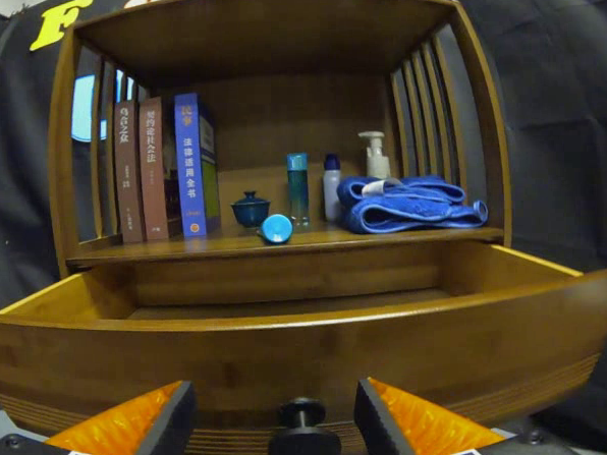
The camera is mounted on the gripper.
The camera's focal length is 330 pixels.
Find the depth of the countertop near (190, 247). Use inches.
14 in

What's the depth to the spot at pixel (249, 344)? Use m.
0.15 m

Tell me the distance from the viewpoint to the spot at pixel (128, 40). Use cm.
39 cm

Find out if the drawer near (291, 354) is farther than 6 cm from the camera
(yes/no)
yes

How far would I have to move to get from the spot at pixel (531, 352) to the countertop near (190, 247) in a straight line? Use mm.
347 mm

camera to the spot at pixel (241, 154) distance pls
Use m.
0.67 m

